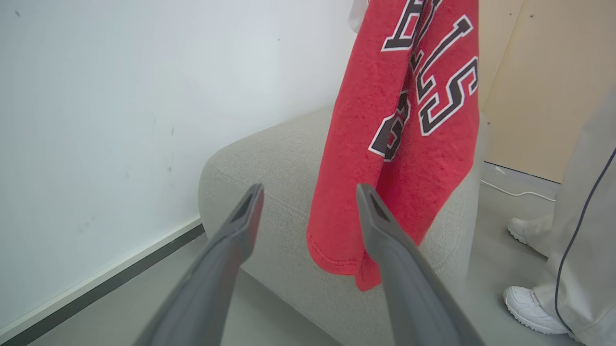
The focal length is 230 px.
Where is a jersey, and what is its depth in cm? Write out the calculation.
Location: (409, 144)
Edges: (330, 125), (473, 158)
Size in the image = sqrt((473 - 330)^2 + (158 - 125)^2) = 147 px
True size ≈ 12.0 cm
Depth = focal length * true size / size in the image = 230 * 12.0 / 147 = 18.8 cm
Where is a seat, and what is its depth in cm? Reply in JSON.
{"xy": [269, 158], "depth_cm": 46.0}
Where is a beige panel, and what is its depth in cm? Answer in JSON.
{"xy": [538, 86], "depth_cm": 114.9}
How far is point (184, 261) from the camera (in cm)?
61.5
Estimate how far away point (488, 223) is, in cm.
115.6
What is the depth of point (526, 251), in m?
1.009
